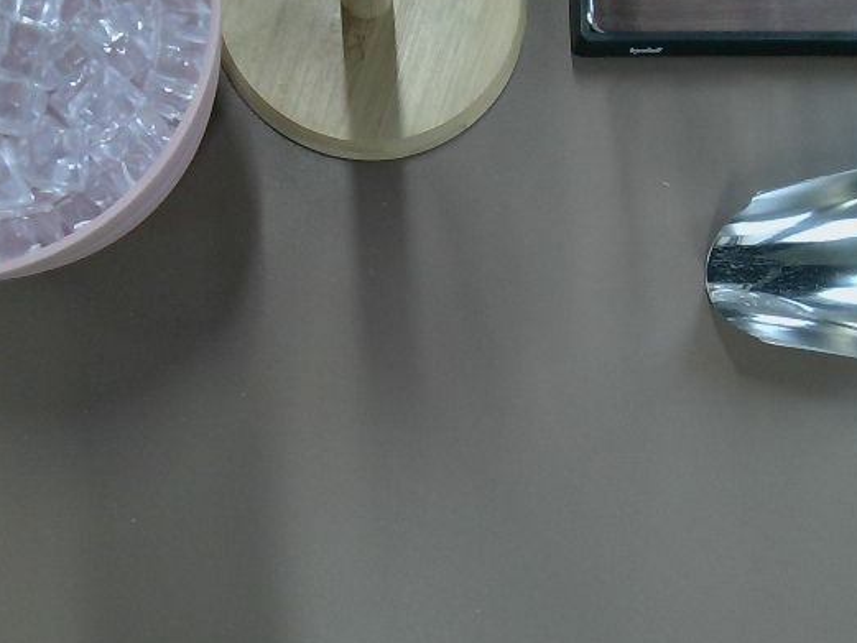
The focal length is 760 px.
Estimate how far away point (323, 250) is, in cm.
36.2
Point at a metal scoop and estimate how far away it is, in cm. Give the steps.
Position in the image: (834, 267)
Edge pixels: (819, 178), (819, 352)
Span in pixels = 352 - 178 = 174 px
Real span ≈ 8.2 cm
Depth = focal length × real span / span in pixels = 760 × 8.2 / 174 = 35.8 cm
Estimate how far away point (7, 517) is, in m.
0.349
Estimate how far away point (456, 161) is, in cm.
36.8
